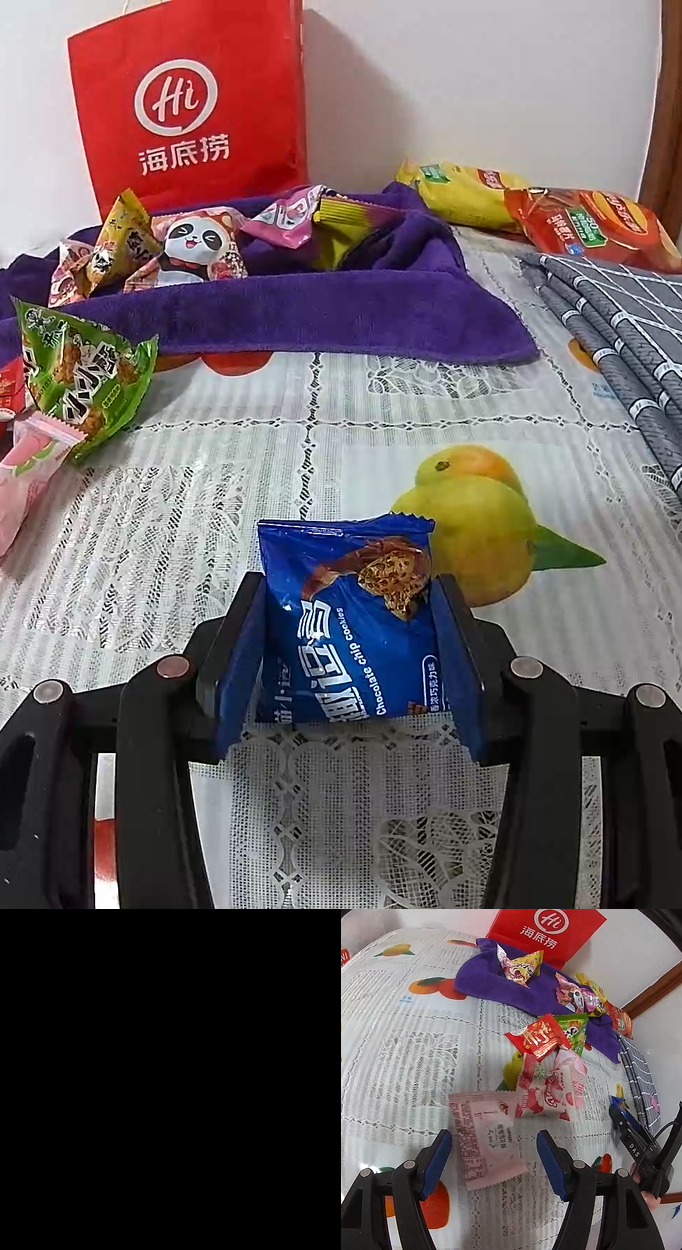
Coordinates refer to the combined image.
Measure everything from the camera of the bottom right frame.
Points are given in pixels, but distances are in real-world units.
[INFO] point (x=443, y=980) to point (x=467, y=1037) dist: 111 millimetres
[INFO] point (x=525, y=1031) depth: 190 millimetres
[INFO] viewer distance to point (x=467, y=1037): 165 millimetres
[INFO] depth of point (x=498, y=1198): 111 millimetres
[INFO] depth to point (x=505, y=1058): 177 millimetres
[INFO] farther one between point (x=443, y=980) and point (x=425, y=1136): point (x=443, y=980)
